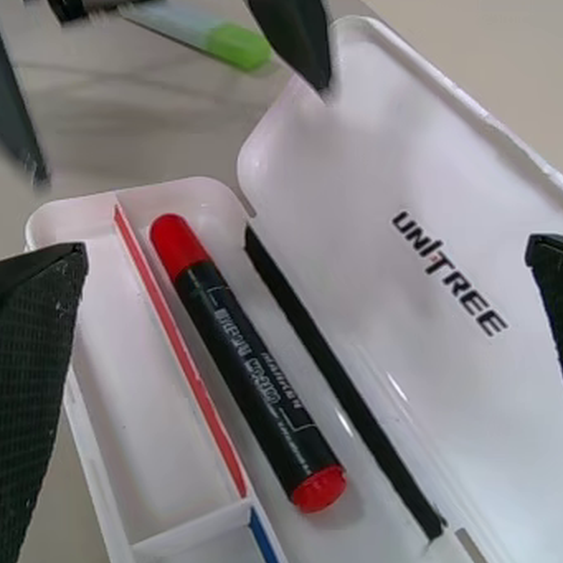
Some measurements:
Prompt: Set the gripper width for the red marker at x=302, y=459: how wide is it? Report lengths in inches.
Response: I'd put it at 0.6 in.

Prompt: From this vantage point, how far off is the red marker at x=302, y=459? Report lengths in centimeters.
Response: Looks like 17.7 cm.

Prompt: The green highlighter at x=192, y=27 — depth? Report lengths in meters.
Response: Roughly 0.398 m.

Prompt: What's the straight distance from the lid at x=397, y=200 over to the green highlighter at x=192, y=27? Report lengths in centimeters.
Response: ~23.5 cm

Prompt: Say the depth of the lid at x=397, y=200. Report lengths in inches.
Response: I'd say 8.2 in.

